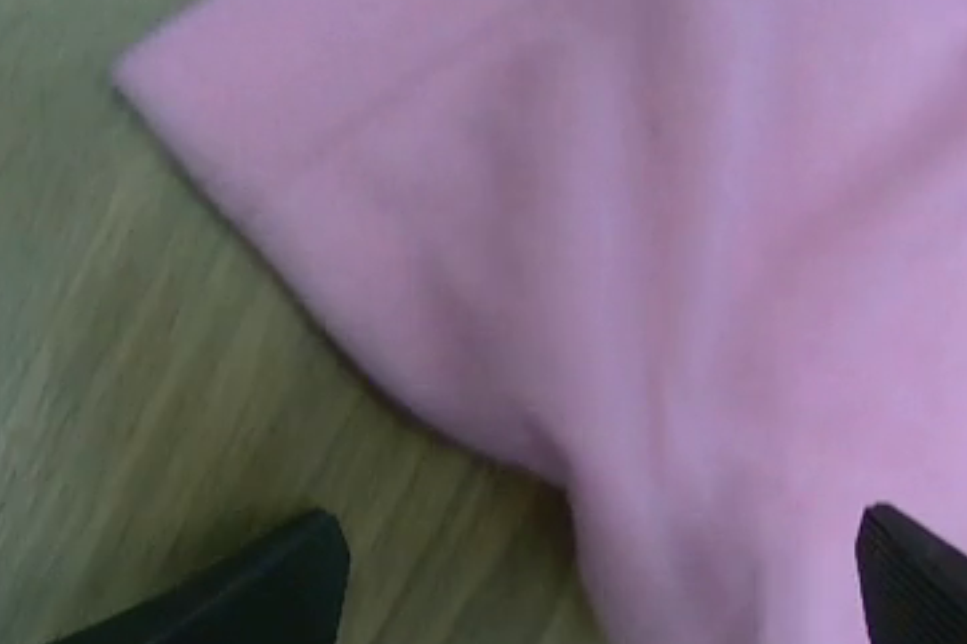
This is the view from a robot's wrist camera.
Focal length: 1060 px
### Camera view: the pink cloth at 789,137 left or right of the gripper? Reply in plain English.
Relative to my fingers, the pink cloth at 789,137 is on my right.

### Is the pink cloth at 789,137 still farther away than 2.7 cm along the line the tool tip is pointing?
yes

